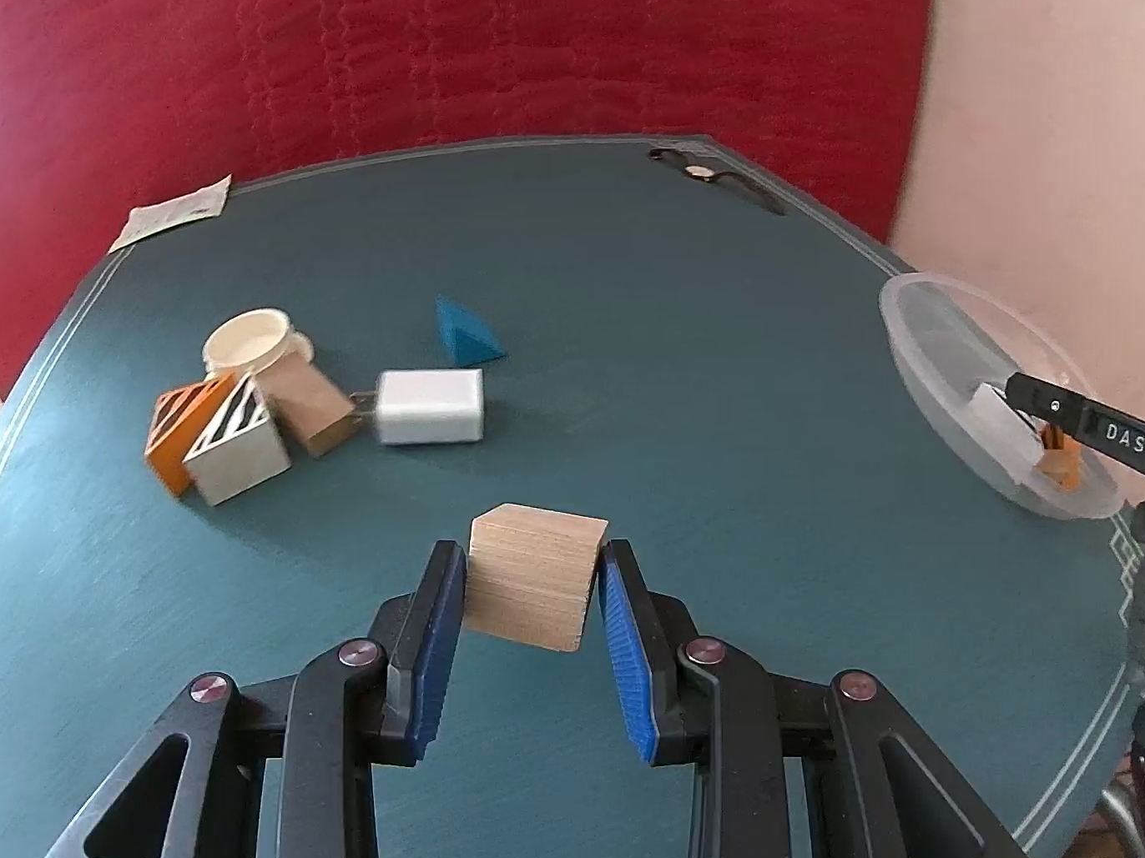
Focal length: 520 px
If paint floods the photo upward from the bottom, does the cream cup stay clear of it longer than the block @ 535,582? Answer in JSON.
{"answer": "yes"}
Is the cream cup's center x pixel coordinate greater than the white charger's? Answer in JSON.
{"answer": "no"}
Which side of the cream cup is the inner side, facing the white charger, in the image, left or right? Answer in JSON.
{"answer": "right"}
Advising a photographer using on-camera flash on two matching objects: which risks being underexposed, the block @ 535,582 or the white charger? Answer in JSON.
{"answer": "the white charger"}
